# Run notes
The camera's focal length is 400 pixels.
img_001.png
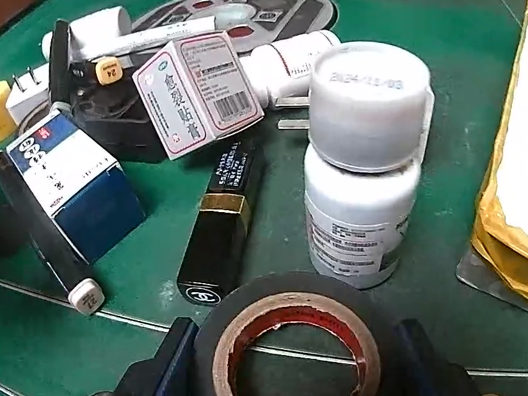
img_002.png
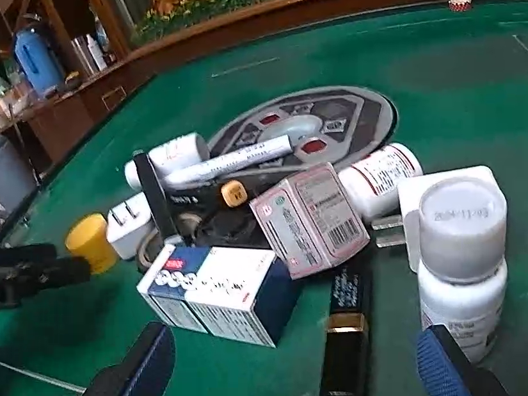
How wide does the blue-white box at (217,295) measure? roughly 47 millimeters
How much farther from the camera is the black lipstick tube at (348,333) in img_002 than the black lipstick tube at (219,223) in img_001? 23 millimeters
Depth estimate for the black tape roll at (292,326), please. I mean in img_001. roughly 125 millimeters
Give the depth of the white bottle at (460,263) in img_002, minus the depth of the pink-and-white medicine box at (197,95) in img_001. -36 millimeters
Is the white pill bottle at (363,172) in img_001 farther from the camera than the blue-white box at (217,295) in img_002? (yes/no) no
